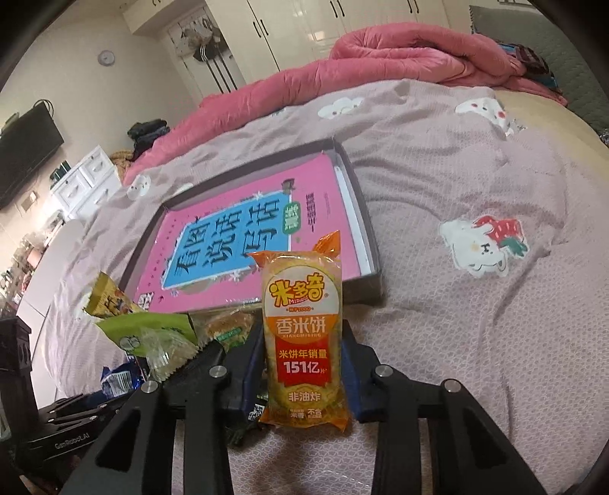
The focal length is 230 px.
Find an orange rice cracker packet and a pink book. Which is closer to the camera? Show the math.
Orange rice cracker packet: pixel (301, 305), depth: about 10.7 cm
Pink book: pixel (236, 236), depth: about 25.1 cm
Comparison: 10.7 < 25.1
Answer: orange rice cracker packet
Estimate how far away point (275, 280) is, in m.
0.108
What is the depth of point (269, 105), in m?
0.583
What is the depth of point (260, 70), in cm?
180.0
